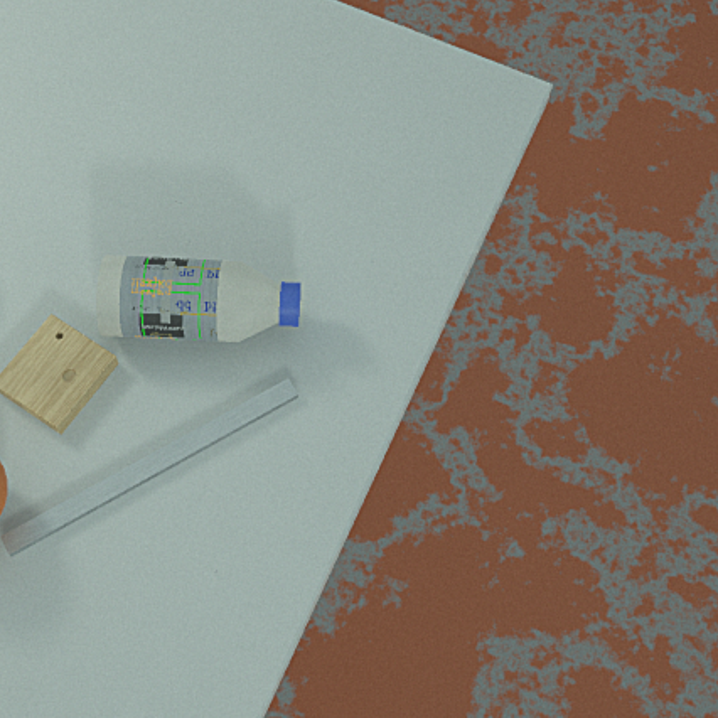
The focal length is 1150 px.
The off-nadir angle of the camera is 22 degrees.
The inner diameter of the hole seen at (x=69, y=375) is 9 millimetres.
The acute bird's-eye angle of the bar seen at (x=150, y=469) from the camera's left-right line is 32 degrees.
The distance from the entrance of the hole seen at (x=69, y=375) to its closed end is 3 millimetres.
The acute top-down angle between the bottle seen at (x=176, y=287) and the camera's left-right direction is 2 degrees.
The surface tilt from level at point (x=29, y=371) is 0 degrees.
